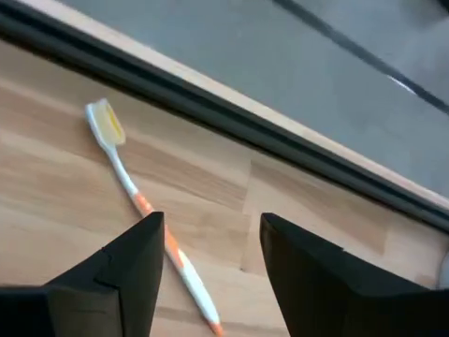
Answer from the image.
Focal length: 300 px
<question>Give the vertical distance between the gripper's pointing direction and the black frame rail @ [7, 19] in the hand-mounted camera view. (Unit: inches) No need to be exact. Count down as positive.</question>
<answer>-3</answer>
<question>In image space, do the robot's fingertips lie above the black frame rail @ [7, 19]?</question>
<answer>no</answer>
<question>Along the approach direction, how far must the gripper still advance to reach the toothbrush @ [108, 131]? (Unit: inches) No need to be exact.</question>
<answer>4</answer>
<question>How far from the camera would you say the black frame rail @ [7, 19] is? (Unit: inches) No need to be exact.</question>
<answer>7</answer>
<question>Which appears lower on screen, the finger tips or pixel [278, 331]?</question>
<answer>pixel [278, 331]</answer>
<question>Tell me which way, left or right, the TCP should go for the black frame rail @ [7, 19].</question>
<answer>left</answer>
